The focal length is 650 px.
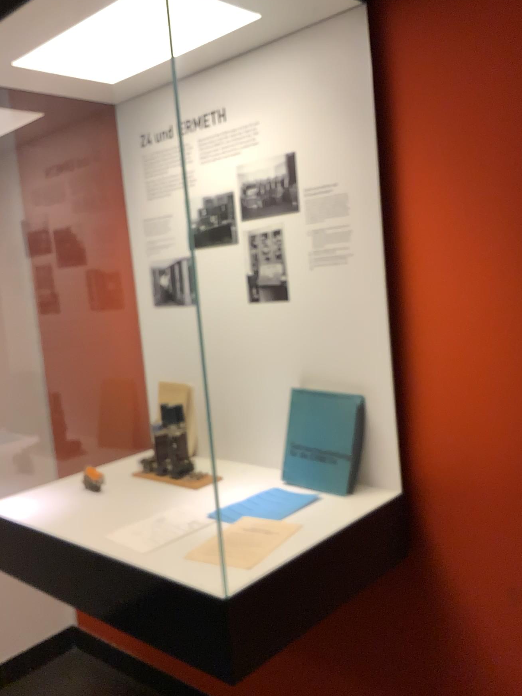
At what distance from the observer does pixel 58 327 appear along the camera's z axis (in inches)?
95.7

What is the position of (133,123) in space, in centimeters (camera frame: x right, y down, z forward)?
(-39, -68, 196)

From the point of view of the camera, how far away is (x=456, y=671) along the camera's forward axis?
1486mm

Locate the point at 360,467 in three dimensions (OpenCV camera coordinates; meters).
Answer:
(0.24, 0.29, 1.55)

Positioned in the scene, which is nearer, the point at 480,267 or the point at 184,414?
the point at 480,267

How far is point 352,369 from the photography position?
1540 millimetres

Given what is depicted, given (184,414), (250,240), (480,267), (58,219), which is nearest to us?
(480,267)

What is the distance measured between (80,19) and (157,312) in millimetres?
905

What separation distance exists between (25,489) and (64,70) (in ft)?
5.03

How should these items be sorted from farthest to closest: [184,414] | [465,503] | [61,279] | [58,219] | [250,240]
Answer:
[61,279] → [58,219] → [184,414] → [250,240] → [465,503]

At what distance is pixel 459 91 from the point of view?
1.29 meters

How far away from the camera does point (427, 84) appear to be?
1.33m

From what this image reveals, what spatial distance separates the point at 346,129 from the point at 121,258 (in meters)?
0.97

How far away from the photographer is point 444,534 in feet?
4.78

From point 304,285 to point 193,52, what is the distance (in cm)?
67

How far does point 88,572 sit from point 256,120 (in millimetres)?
1133

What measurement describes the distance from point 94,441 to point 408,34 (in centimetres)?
172

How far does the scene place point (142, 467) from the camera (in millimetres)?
1815

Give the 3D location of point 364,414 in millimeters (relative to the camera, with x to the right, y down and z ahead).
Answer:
(243, 156, 1528)

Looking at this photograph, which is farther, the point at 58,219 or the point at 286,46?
the point at 58,219

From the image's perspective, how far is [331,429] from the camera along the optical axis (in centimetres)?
154

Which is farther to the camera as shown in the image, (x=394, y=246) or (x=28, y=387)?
(x=28, y=387)

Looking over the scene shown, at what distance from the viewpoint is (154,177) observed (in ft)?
6.27
